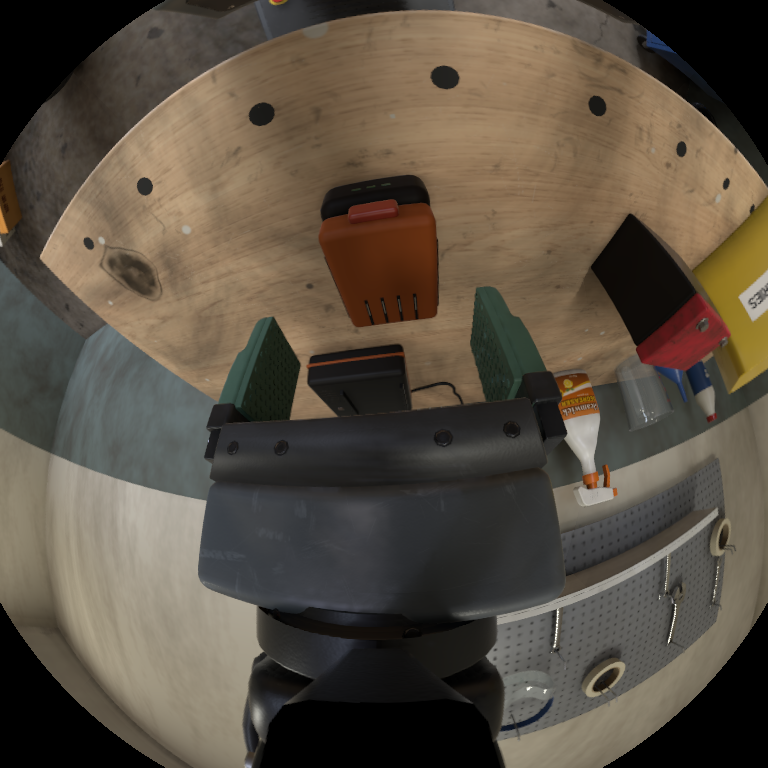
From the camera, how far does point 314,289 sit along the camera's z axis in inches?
10.17

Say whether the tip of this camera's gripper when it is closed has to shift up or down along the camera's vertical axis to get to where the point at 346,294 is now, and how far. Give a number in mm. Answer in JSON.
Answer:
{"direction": "up", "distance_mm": 37}

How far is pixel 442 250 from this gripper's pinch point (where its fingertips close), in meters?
0.145

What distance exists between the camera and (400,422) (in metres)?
0.067

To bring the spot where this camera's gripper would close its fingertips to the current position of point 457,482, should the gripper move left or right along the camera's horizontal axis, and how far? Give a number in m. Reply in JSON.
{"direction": "right", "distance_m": 0.020}

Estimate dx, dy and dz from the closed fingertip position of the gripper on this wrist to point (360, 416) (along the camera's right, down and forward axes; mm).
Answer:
(-3, 36, -58)

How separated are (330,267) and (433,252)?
0.067 meters

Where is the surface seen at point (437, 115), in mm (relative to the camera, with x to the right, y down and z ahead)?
(35, -177, 109)

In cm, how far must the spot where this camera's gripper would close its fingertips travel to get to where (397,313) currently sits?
8.1

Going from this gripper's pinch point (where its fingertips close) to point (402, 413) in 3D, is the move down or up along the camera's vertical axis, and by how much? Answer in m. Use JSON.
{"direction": "down", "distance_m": 0.035}

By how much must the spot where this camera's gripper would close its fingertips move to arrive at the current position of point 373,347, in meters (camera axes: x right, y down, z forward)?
(-0.010, -0.021, 0.225)

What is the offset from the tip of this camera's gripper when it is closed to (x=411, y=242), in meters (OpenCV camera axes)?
(0.020, -0.057, 0.015)

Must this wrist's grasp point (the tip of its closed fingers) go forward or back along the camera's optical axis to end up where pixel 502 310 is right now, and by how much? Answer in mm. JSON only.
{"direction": "back", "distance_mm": 33}

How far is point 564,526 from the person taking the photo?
421 millimetres

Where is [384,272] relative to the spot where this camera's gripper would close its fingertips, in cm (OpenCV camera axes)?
(0.4, -4.6, 3.7)

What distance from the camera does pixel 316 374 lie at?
349 millimetres

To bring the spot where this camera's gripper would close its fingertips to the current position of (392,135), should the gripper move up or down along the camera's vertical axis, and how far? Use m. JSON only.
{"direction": "up", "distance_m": 0.140}

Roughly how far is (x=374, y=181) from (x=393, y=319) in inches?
4.29

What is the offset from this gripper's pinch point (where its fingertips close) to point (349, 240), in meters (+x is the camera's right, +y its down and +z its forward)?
(-0.017, -0.057, 0.012)
